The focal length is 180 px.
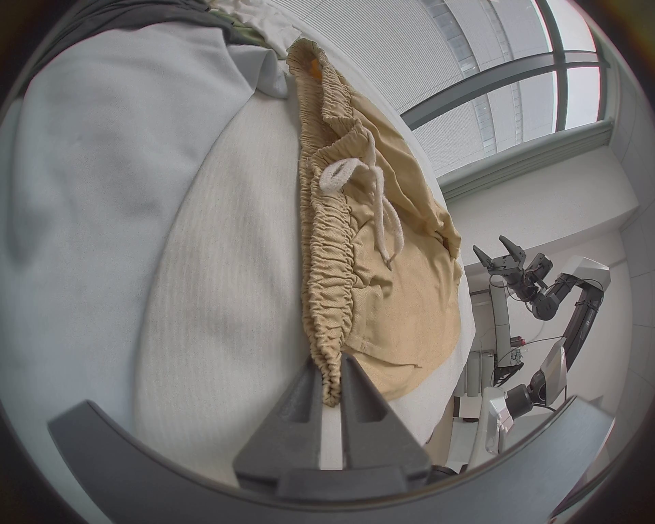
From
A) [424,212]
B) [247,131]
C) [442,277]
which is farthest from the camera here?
[442,277]

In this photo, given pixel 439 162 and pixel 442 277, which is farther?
pixel 439 162

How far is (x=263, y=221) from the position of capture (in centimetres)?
8.6

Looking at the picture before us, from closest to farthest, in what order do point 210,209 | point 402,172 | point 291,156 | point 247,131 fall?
point 210,209 → point 247,131 → point 291,156 → point 402,172

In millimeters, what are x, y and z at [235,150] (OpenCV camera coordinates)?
(-52, -63, 83)

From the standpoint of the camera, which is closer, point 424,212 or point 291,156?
point 291,156

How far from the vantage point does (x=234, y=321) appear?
65 millimetres

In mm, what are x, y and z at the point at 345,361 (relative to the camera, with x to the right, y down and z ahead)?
(9, 46, 75)

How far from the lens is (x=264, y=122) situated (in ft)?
0.34

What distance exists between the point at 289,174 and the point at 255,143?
0.03 metres

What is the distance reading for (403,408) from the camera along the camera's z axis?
0.13 meters

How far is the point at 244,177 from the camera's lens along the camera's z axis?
8.4cm

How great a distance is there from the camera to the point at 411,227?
220 millimetres

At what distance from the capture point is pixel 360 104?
4.91 inches

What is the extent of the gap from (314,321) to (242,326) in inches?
1.27

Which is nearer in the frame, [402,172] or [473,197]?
[402,172]

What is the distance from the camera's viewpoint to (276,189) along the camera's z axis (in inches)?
3.77

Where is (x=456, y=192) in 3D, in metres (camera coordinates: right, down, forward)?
(1.389, -0.737, 1.540)

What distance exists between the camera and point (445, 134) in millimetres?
1062

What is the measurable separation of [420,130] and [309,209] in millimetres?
1592

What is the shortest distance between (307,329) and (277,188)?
0.08m

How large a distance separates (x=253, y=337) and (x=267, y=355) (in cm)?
1.0

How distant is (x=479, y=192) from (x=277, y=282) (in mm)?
2286
